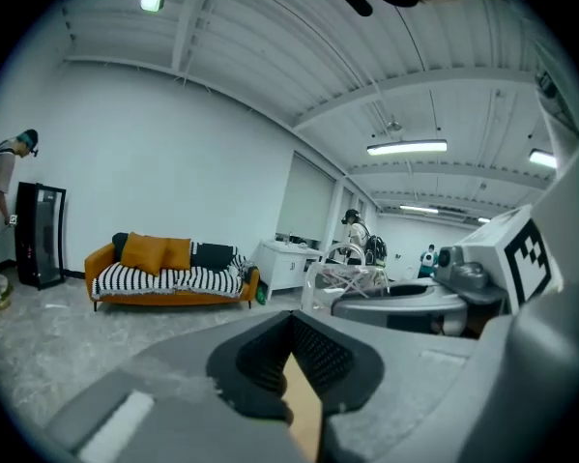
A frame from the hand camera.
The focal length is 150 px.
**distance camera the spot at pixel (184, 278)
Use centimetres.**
Seen from the camera, the spot at pixel (184, 278) lies at a depth of 112.3cm.

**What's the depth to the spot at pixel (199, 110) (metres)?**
The estimated depth of the spot at pixel (199, 110) from the camera is 1.334m.

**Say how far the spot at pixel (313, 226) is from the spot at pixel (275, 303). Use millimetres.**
The spot at pixel (313, 226) and the spot at pixel (275, 303) are 1711mm apart.

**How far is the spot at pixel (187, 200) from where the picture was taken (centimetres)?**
The spot at pixel (187, 200) sits 147.2cm from the camera.

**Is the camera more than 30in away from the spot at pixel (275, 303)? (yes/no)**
yes

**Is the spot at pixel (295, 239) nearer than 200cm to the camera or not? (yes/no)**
no

